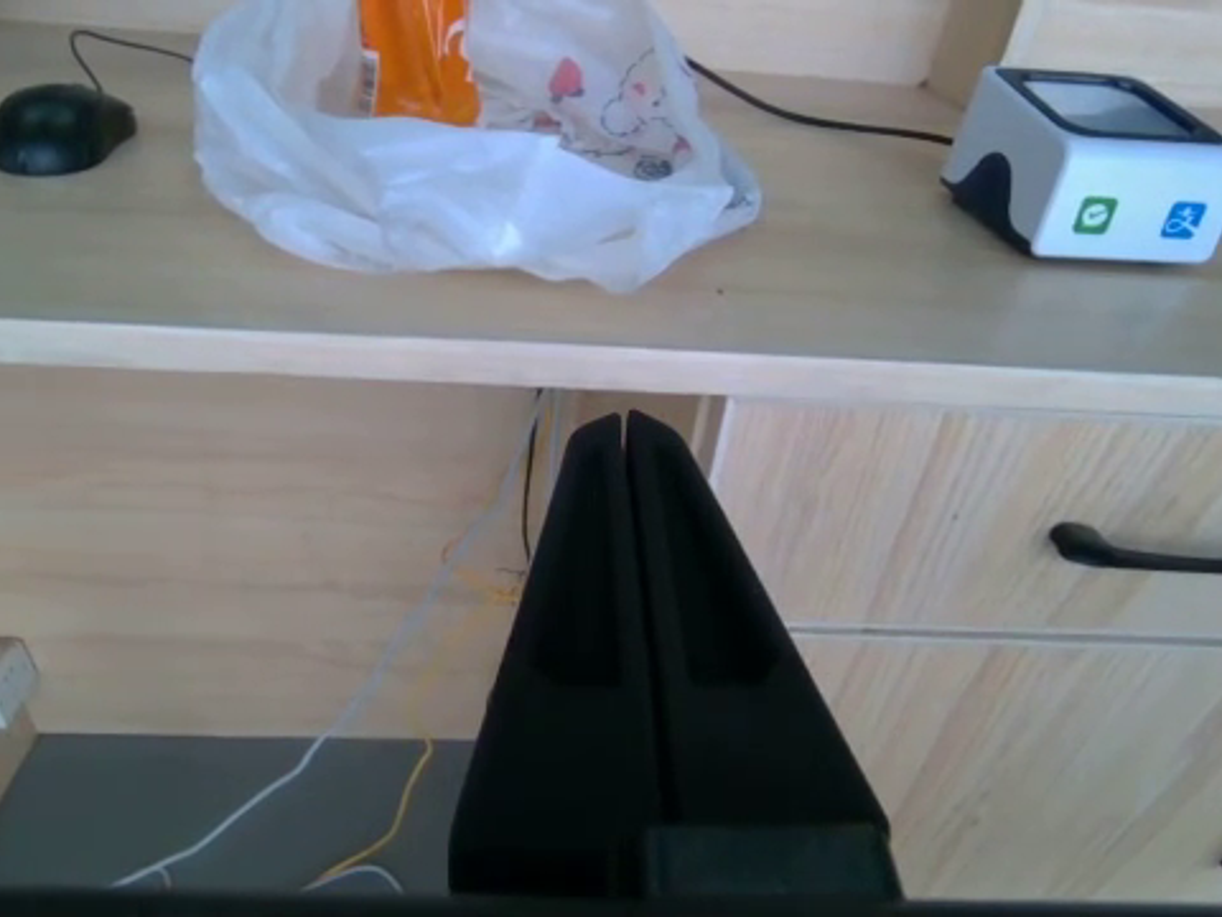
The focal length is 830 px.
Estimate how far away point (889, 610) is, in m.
0.40
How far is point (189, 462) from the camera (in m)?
0.89
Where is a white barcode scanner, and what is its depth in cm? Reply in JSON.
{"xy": [1095, 166], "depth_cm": 38.0}
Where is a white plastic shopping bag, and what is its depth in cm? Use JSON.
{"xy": [464, 154], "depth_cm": 25.4}
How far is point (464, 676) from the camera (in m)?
1.13
